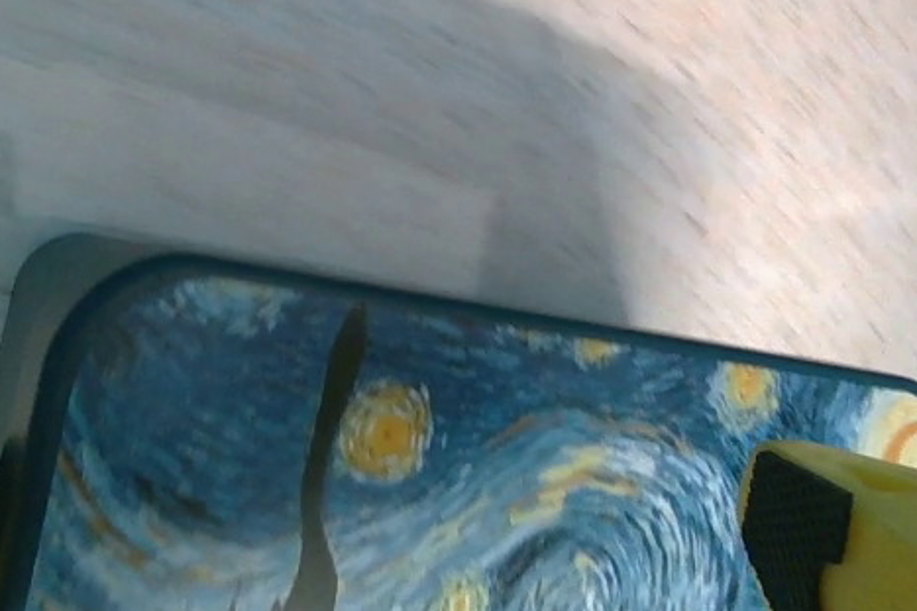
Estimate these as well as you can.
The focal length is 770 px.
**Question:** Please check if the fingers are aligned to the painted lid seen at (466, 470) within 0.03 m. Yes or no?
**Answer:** yes

